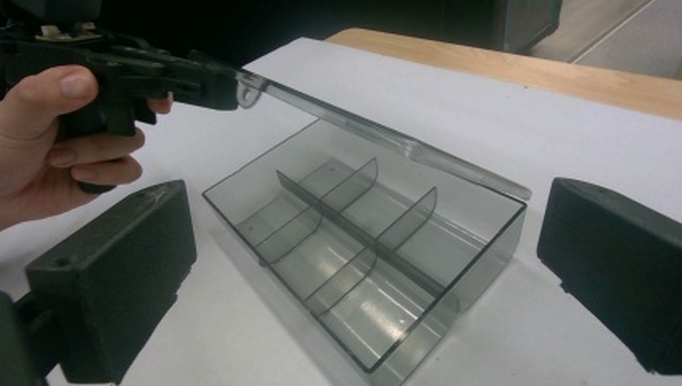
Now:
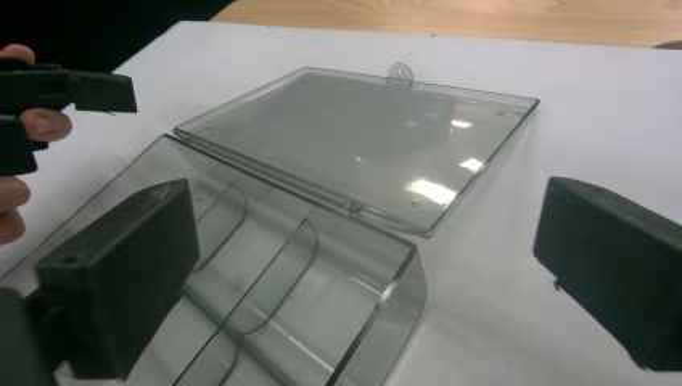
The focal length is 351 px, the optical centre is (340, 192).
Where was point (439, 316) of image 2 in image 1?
[520, 264]
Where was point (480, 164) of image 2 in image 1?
hidden
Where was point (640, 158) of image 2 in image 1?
[679, 194]
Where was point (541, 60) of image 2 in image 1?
[612, 119]
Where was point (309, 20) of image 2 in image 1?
[414, 56]
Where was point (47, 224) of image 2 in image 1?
[202, 167]
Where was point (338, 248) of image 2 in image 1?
[447, 215]
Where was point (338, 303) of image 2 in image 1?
[446, 247]
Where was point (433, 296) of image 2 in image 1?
[516, 253]
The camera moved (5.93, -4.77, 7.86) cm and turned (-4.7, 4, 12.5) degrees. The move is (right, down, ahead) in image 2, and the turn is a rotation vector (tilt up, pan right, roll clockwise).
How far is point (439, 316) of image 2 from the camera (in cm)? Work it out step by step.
Same point in image 1: (520, 264)
Lens distortion: small
Without the rotation = (520, 264) rotated by (4.7, -4, -12.5) degrees = (496, 197)
Shift in y = 197 − 316 = -119 px
Pixels from centre = 197 − 192 = 5 px
Depth = (focal length × move down − pixels from centre × move ahead) / shift = (351 × (-4.77) − 5 × 7.86) / (-119) = (-1674.27 − 39.3) / (-119) = -1713.57 / (-119) = 14.4 cm
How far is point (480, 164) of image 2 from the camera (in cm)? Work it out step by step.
Same point in image 1: hidden, so can't triangulate
Depth by eye ≈ 18.2 cm
